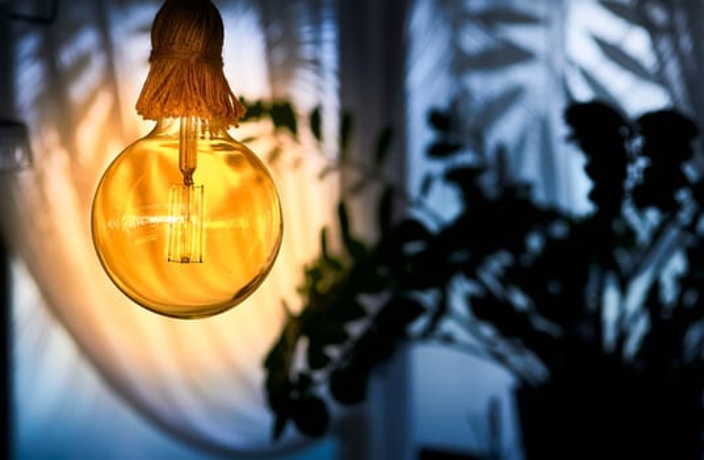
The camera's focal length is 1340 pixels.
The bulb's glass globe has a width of 9.8cm.
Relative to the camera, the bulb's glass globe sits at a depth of 70.1cm.
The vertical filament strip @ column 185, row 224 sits 70.1cm from the camera.
